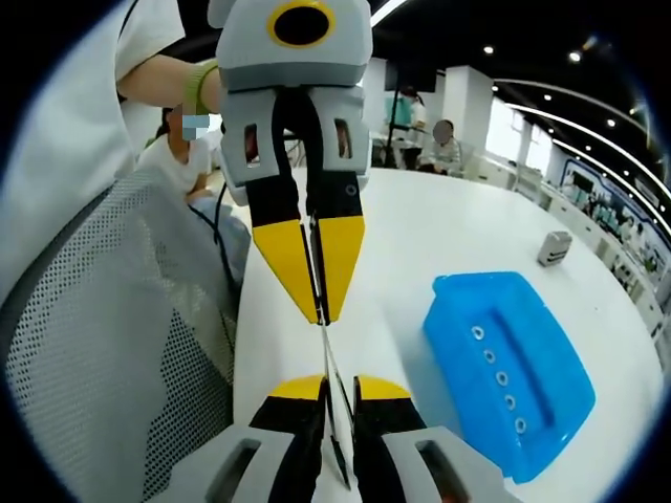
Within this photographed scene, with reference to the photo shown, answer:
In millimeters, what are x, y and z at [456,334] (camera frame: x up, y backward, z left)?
(-46, -134, -82)

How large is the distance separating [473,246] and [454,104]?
4126mm

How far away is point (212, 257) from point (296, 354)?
12.7 centimetres

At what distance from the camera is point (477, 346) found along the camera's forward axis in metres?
0.115

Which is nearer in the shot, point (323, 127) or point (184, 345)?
point (323, 127)

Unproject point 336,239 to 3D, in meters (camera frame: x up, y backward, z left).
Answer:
(0.012, -0.092, 0.001)

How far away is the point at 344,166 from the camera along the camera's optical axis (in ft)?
0.311

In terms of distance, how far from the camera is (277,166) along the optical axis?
8.8 cm

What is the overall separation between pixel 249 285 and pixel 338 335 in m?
0.107

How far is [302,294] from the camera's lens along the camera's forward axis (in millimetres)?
90

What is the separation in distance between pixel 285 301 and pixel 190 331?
94 mm

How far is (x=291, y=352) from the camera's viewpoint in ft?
0.533

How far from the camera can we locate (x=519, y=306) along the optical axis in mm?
168

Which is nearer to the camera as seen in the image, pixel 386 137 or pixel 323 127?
pixel 323 127

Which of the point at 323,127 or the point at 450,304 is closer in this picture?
the point at 323,127

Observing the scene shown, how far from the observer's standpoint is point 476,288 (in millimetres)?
175

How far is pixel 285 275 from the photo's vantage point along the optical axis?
0.088 meters

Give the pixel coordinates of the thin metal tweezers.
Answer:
[326,351]
